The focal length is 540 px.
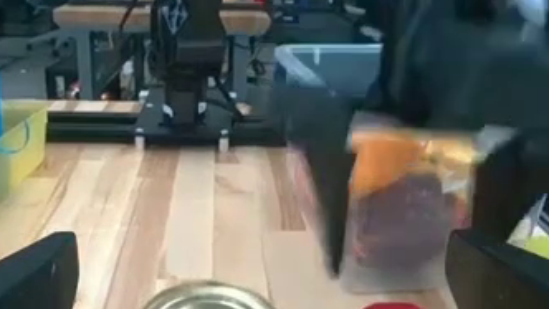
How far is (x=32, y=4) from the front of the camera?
13.464 ft

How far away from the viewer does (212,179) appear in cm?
59.9

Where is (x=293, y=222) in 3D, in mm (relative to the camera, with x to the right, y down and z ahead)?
(17, 65, 522)

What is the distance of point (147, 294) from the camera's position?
1.310ft

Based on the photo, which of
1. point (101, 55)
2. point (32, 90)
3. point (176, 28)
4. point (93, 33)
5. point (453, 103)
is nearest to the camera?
point (453, 103)

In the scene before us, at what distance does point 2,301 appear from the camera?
7.2 cm

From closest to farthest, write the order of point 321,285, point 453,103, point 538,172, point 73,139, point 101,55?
point 453,103 < point 538,172 < point 321,285 < point 73,139 < point 101,55

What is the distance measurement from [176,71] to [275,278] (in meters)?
0.330

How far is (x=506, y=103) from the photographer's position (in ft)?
0.735

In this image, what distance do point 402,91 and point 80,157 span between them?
0.495m

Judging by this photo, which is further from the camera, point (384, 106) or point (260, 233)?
point (260, 233)

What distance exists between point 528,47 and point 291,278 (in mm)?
277

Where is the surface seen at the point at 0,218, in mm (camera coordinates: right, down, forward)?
(-261, 62, 487)

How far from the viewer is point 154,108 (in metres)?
0.734

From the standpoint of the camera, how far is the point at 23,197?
52.9cm

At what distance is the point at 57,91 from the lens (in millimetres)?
2500

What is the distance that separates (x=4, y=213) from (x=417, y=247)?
0.376 m

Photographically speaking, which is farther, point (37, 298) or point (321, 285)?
point (321, 285)

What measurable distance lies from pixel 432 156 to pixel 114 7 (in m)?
1.818

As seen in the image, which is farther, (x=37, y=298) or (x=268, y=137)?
(x=268, y=137)

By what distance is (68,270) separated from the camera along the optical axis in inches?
3.80

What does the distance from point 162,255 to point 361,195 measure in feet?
0.591

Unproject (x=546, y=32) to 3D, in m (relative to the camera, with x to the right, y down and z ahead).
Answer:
(0.105, -0.048, 0.217)
